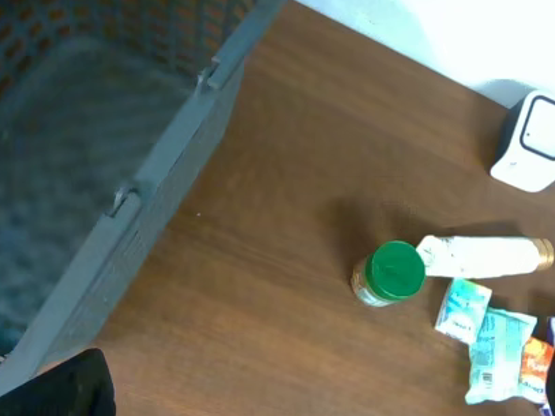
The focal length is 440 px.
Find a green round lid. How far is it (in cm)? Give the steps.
Position in the image: (393, 266)
Opposite edges: (371, 287), (419, 255)
Apparent span = √((419 − 371)² + (287 − 255)²) = 58 px
Real span ≈ 6.8 cm
Depth = focal length × real span / apparent span = 440 × 6.8 / 58 = 51.6 cm
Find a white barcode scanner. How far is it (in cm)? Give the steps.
Position in the image: (539, 123)
Opposite edges: (519, 187), (549, 98)
Apparent span = √((549 − 519)² + (187 − 98)²) = 94 px
Real span ≈ 13.7 cm
Depth = focal length × real span / apparent span = 440 × 13.7 / 94 = 64.1 cm
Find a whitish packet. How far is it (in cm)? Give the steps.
Position in the image: (465, 298)
Opposite edges: (453, 337), (473, 282)
Apparent span = √((473 − 453)² + (337 − 282)²) = 59 px
Real span ≈ 7.7 cm
Depth = focal length × real span / apparent span = 440 × 7.7 / 59 = 57.4 cm
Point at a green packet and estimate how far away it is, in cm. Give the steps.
Position in the image: (509, 328)
Opposite edges: (487, 398), (508, 311)
Apparent span = √((508 − 487)² + (398 − 311)²) = 89 px
Real span ≈ 11.6 cm
Depth = focal length × real span / apparent span = 440 × 11.6 / 89 = 57.3 cm
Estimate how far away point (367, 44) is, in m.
0.712
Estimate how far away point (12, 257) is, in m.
0.455
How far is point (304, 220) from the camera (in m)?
0.588
